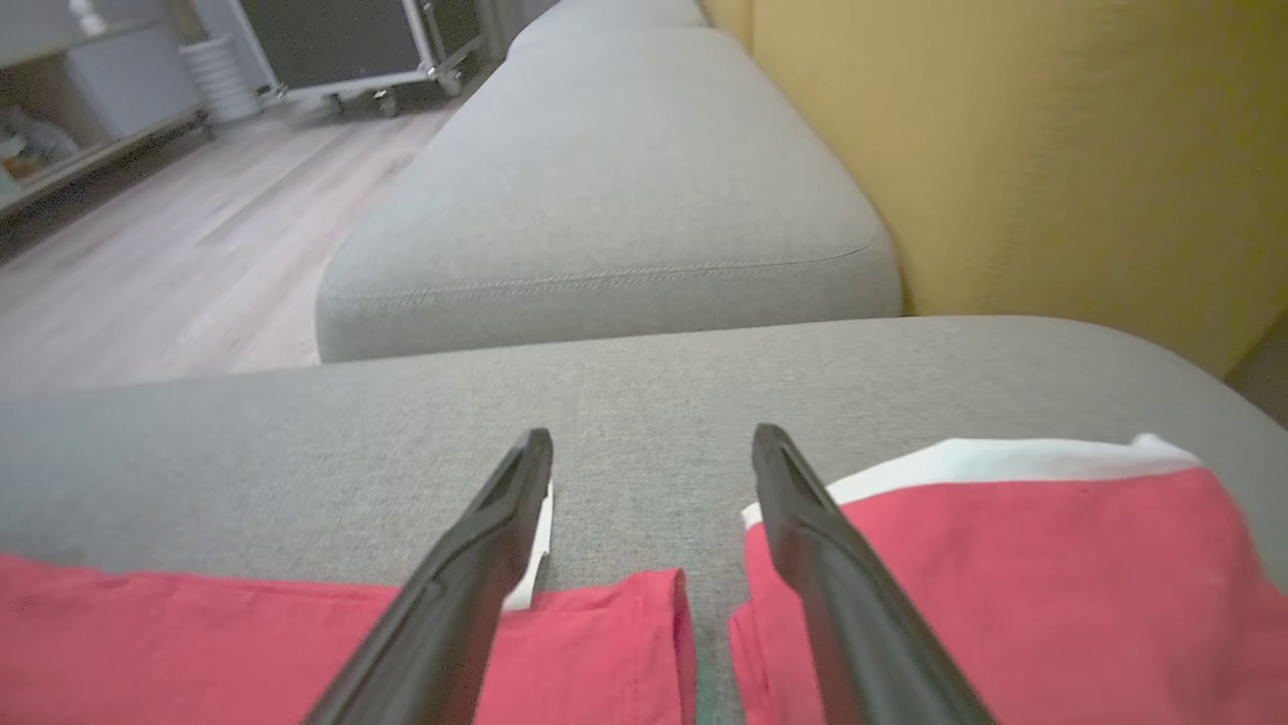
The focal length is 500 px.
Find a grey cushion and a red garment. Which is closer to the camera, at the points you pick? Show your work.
Grey cushion: pixel (628, 202), depth ≈ 45.2 cm
Red garment: pixel (136, 647), depth ≈ 15.6 cm
Comparison: 15.6 < 45.2
Closer: red garment
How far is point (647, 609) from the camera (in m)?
0.152
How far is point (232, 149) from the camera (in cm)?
208.0
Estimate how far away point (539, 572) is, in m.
0.178
